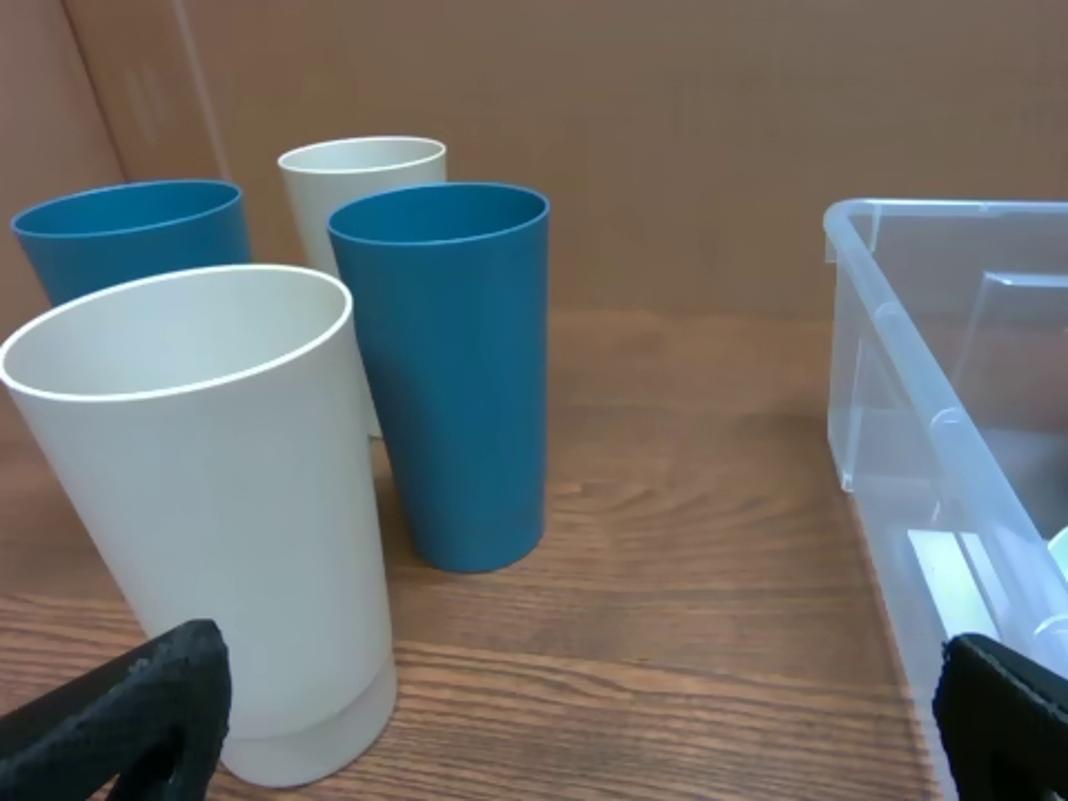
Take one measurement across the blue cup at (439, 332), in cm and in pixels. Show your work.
Real size ≈ 17.8 cm
Edges: (439, 185), (439, 566)
Apparent size = 566 - 185 = 381 px
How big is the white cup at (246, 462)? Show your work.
Real size ≈ 17.5 cm
Edges: (142, 280), (390, 713)
Apparent size = sqrt((390 - 142)^2 + (713 - 280)^2) = 499 px
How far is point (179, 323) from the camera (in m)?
0.237
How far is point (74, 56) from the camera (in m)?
0.582
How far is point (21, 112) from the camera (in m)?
0.547
